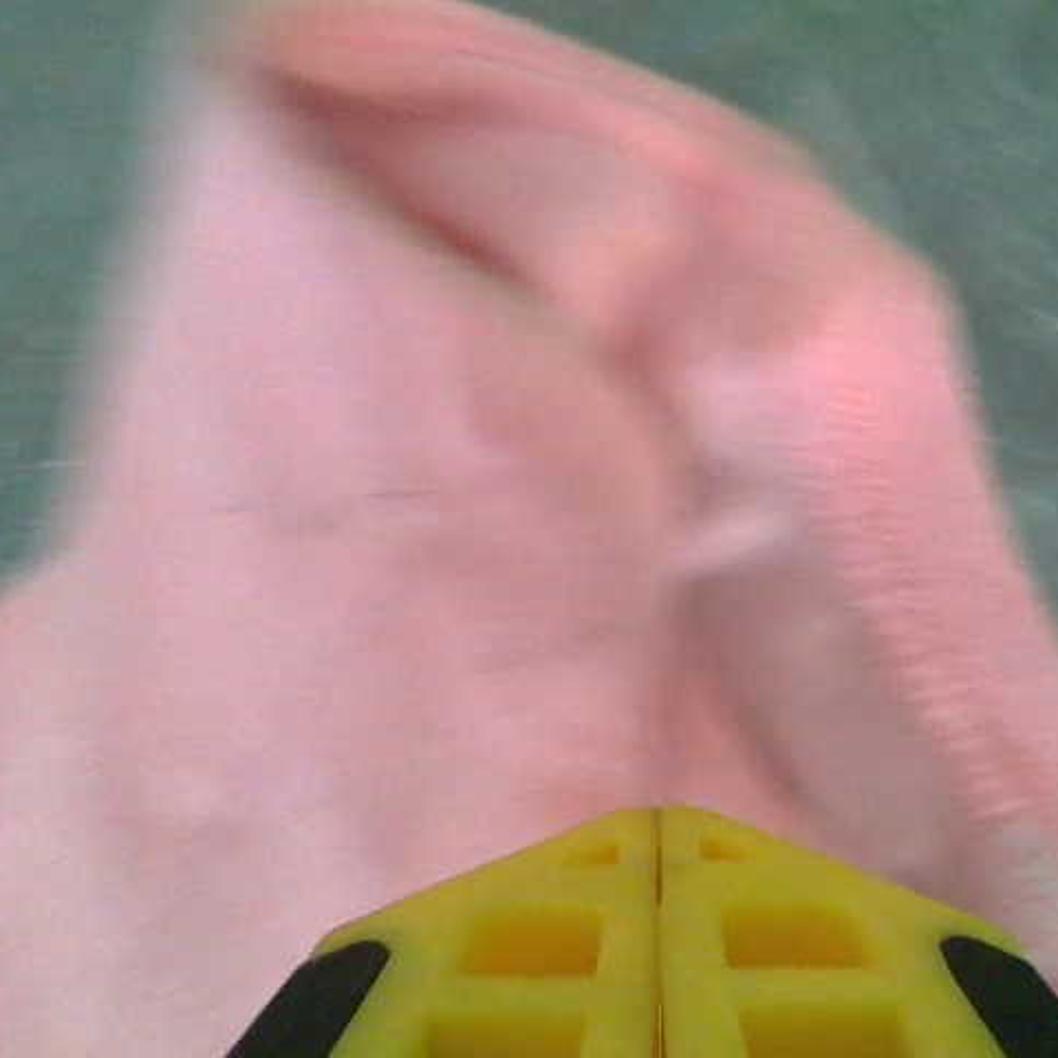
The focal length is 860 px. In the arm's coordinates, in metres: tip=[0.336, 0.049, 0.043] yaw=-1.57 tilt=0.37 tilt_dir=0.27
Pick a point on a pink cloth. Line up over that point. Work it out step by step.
Pink cloth: at (534, 490)
Where the gripper would land: (679, 767)
Gap right in the picture ≈ -0.019 m
Gap up in the picture ≈ 0.037 m
Picture right, in the arm's axes = (cos(yaw), sin(yaw)) = (cos(-1.57), sin(-1.57)) = (0.001, -1.000)
Picture up, in the arm's axes = (-sin(yaw), cos(yaw)) = (1.000, 0.001)
Move = gap right × picture right + gap up × picture up = -0.019 × (0.001, -1.000) + 0.037 × (1.000, 0.001) = (0.037, 0.019) m
Target = tip + move = (0.336, 0.049) + (0.037, 0.019) = (0.373, 0.068) m
Length of the move = √(0.037² + 0.019²) = 0.042 m
Already lined up (within 0.02 m)? 0.042 ≥ 0.02, so no
